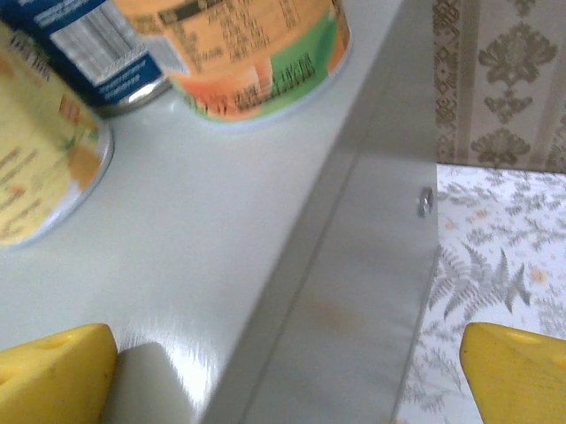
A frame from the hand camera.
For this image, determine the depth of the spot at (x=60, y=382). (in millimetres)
Close to 71 mm.
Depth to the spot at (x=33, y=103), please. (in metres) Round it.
Depth: 0.13 m.
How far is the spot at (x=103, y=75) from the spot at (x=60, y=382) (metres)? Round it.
Somewhere around 0.14 m.
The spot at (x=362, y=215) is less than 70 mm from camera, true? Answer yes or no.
No.
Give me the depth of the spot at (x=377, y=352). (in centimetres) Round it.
Estimated at 22 cm.
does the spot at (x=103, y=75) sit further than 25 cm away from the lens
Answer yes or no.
No.
